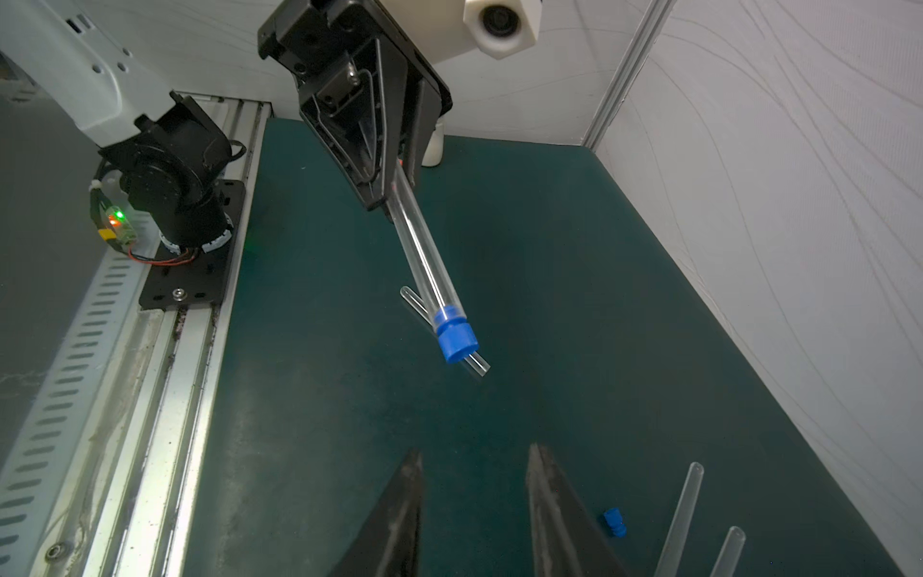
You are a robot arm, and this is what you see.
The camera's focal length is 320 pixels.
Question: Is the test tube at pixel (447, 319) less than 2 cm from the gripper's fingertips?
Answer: No

